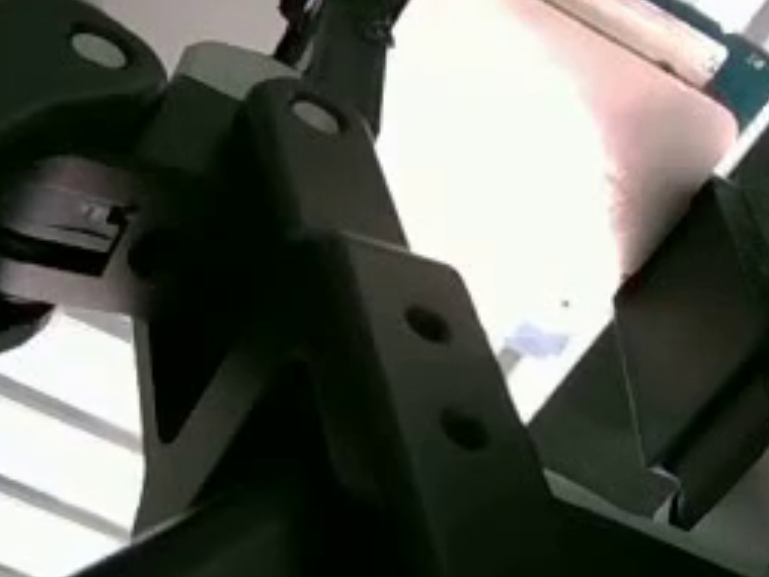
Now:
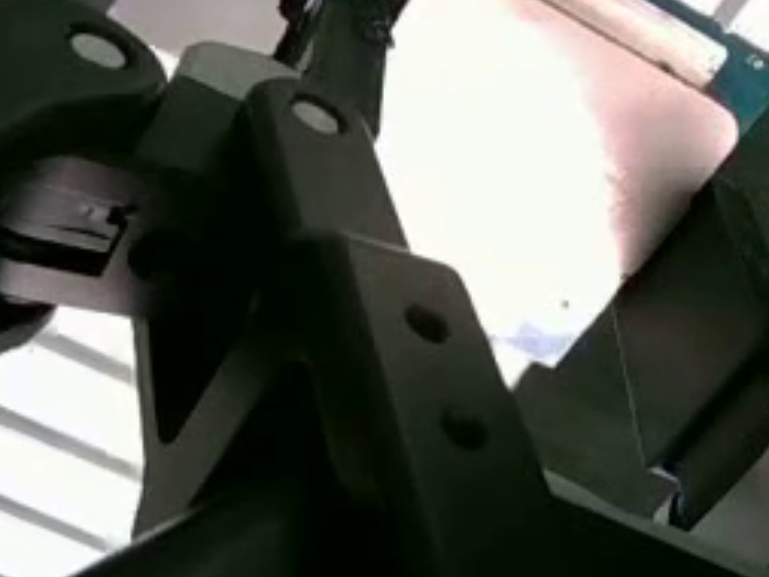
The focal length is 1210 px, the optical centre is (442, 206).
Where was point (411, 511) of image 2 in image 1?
on the gripper
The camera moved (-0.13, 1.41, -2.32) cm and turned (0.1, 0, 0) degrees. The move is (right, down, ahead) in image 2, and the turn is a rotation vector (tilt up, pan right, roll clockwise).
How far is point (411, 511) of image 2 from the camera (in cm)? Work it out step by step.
Match in image 1: it moves with the camera, so can't triangulate
Depth by eye ≈ 7.3 cm
